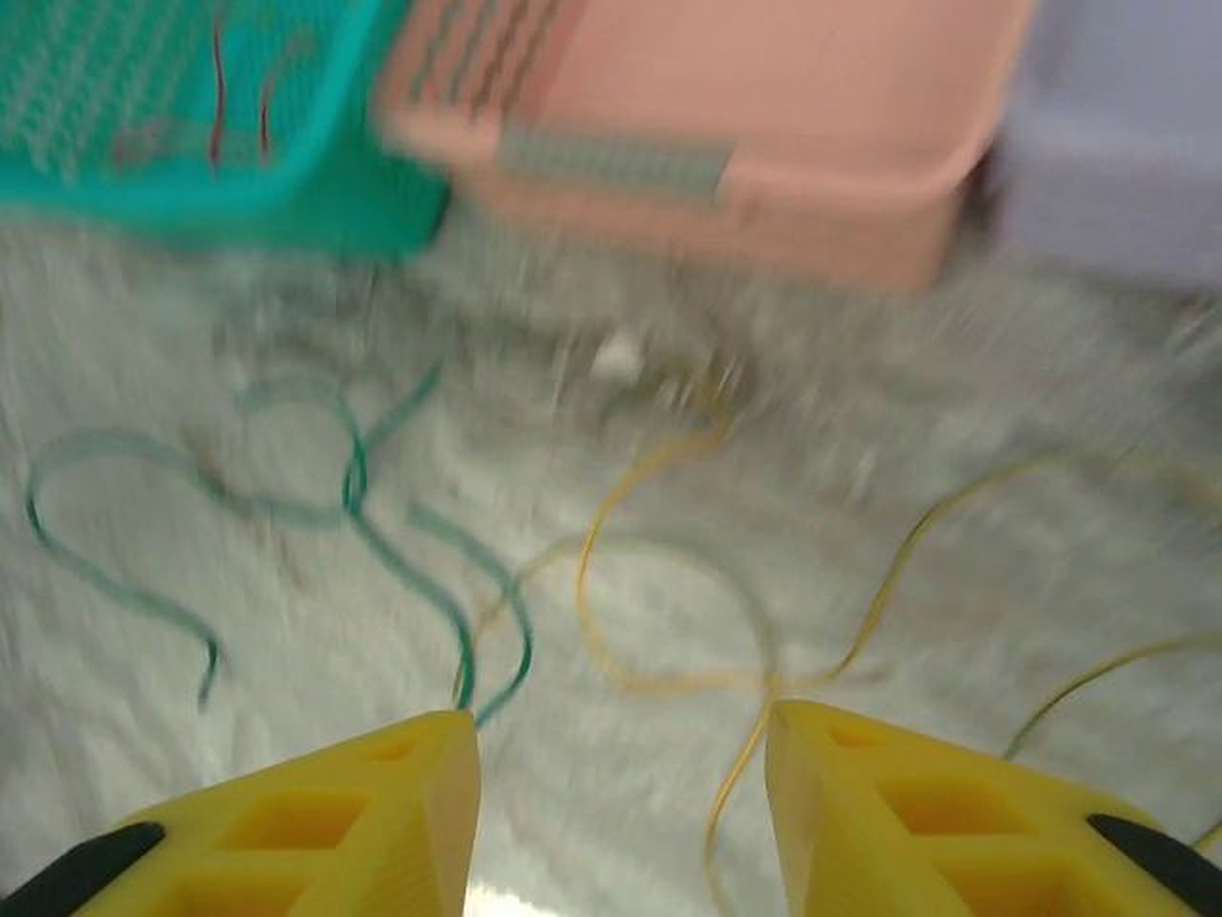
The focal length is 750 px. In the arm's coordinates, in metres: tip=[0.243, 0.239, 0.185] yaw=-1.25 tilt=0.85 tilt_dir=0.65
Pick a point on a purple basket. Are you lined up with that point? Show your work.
Purple basket: pixel (1104, 176)
Where the gripper would land, going straight down: (799, 731)
Gap right in the picture ≈ 0.102 m
Gap up in the picture ≈ 0.135 m
Picture right, in the arm's axes = (cos(yaw), sin(yaw)) = (cos(-1.25), sin(-1.25)) = (0.315, -0.949)
Picture up, in the arm's axes = (-sin(yaw), cos(yaw)) = (0.949, 0.315)
Move = gap right × picture right + gap up × picture up = 0.102 × (0.315, -0.949) + 0.135 × (0.949, 0.315) = (0.160, -0.054) m
Goal = tip + move = (0.243, 0.239) + (0.160, -0.054) = (0.403, 0.185) m
Distance to move = √(0.160² + (-0.054)²) = 0.169 m
Lined up (within 0.02 m)? 0.169 ≥ 0.02, so no
